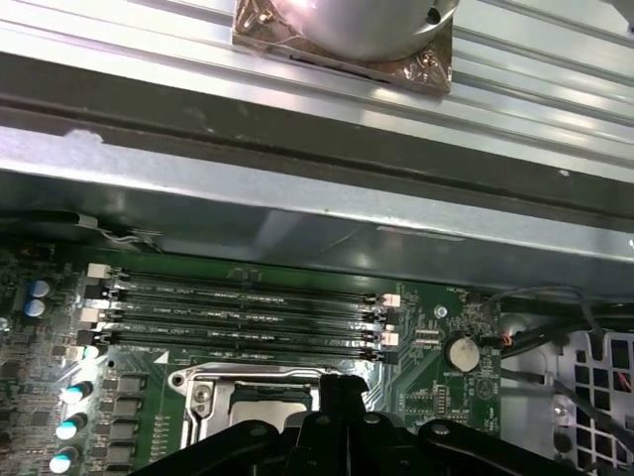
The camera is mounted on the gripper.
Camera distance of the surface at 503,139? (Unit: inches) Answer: 12.0 in
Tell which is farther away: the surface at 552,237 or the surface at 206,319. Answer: the surface at 206,319
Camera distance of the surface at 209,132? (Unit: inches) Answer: 2.6 in
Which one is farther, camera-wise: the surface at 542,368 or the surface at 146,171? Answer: the surface at 542,368
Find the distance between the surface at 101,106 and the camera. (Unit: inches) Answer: 2.5 in
